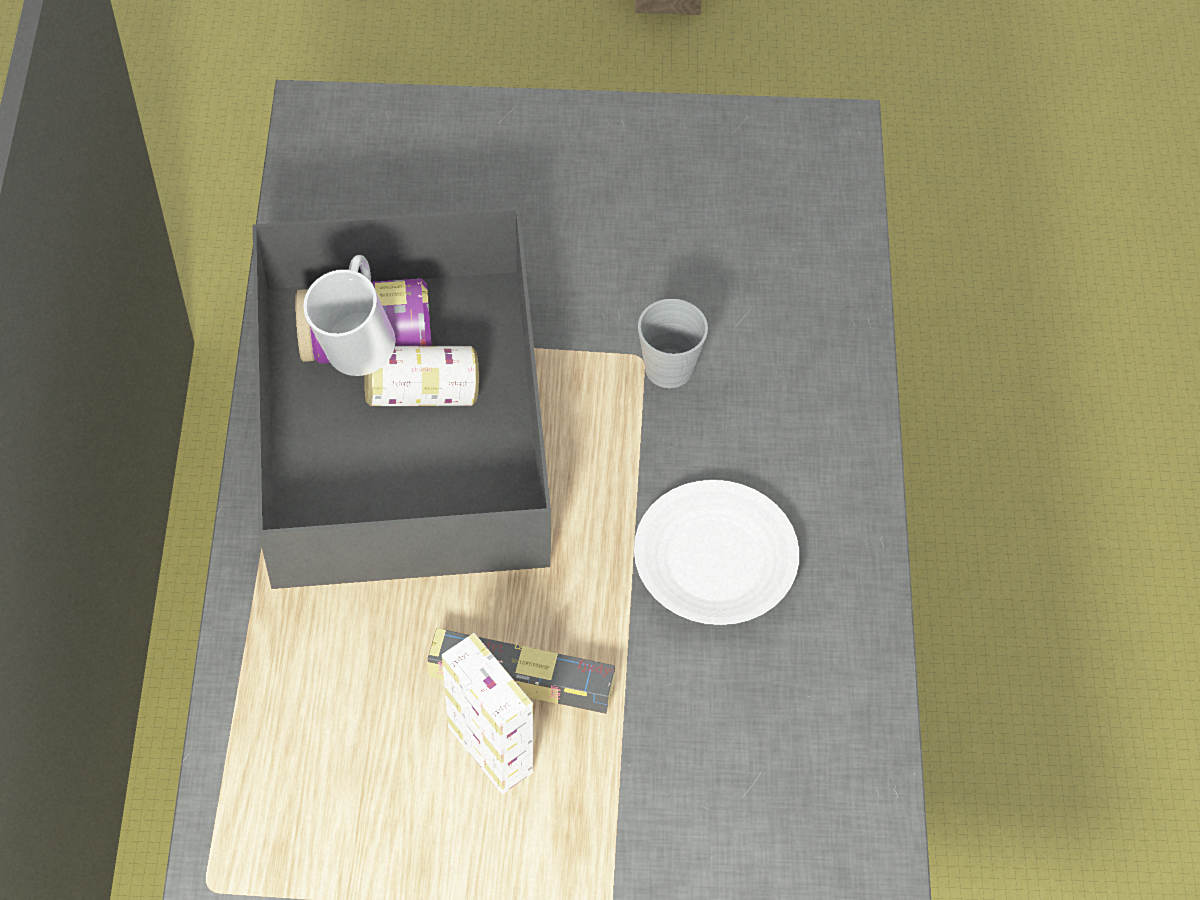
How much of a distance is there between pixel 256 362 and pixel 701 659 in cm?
57.2

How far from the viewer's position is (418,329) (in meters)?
2.32

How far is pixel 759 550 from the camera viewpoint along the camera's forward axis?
2.26 metres

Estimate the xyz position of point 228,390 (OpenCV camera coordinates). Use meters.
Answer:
(-0.550, -0.088, 3.083)

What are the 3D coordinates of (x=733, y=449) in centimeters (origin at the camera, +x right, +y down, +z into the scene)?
(15.0, -0.1, 233.6)

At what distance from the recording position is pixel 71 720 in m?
2.43

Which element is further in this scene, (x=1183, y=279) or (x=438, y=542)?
(x=1183, y=279)

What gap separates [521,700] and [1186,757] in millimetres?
1212

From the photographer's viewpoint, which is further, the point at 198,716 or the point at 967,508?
the point at 967,508

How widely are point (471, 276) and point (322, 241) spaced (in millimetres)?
187

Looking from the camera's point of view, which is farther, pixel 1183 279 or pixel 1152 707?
pixel 1183 279

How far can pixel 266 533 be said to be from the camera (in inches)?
83.74

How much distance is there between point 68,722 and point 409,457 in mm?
518

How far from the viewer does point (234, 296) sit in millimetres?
3173

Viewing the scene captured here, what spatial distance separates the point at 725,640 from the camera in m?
2.21

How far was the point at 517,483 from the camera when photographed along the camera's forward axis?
2.30 m

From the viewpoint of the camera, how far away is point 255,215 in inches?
128.20

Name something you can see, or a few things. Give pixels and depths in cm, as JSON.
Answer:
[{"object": "mug", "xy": [345, 313], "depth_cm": 230.1}]
